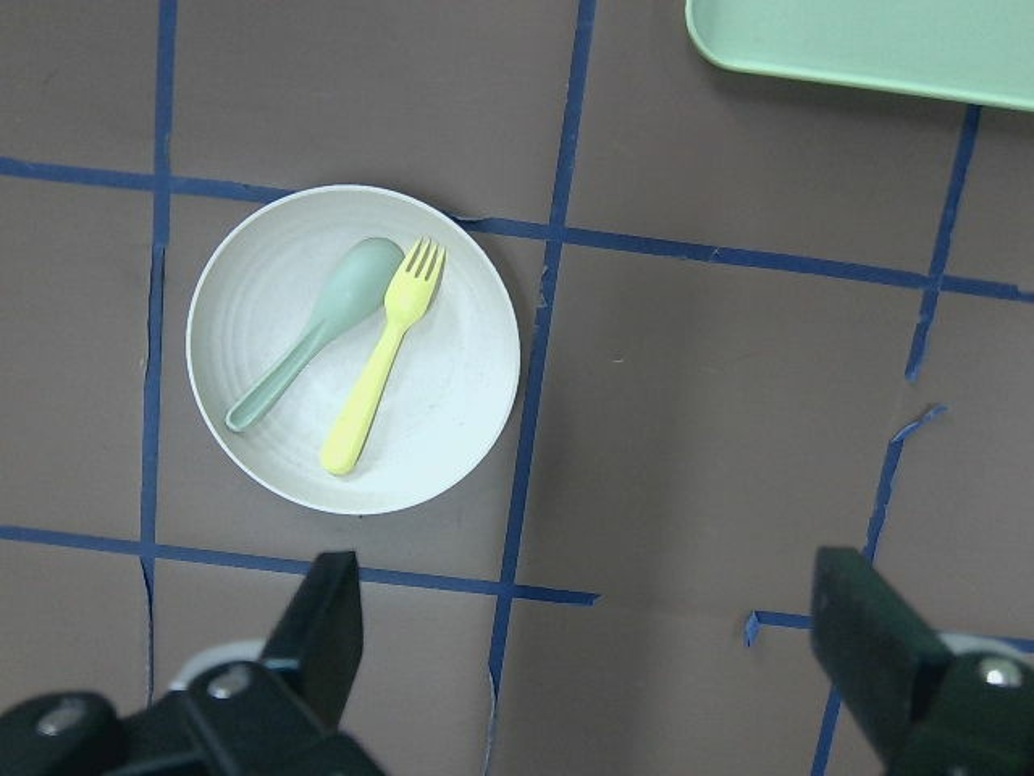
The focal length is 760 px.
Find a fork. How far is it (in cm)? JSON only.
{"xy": [380, 364], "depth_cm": 46.1}
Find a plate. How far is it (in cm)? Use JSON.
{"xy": [454, 380], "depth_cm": 47.4}
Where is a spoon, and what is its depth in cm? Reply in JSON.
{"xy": [315, 332], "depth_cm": 45.5}
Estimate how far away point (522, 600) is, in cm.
50.6
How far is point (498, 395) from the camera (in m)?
0.461
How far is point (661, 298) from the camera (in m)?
0.467
